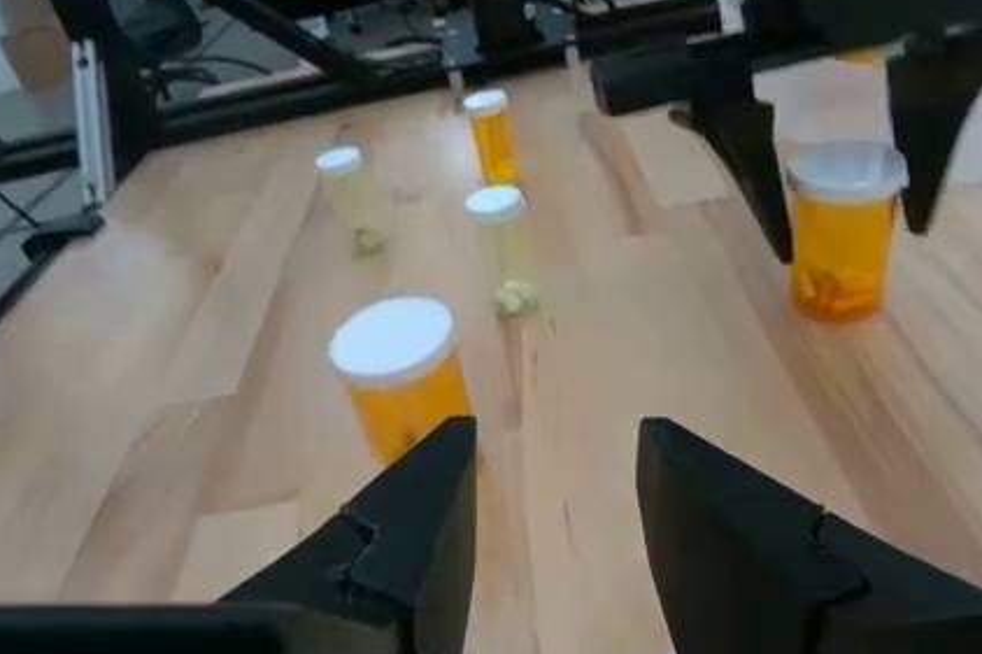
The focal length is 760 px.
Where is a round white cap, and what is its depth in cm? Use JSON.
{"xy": [496, 203], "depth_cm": 34.5}
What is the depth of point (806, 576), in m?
0.063
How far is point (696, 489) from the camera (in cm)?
8.3
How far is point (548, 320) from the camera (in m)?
0.371
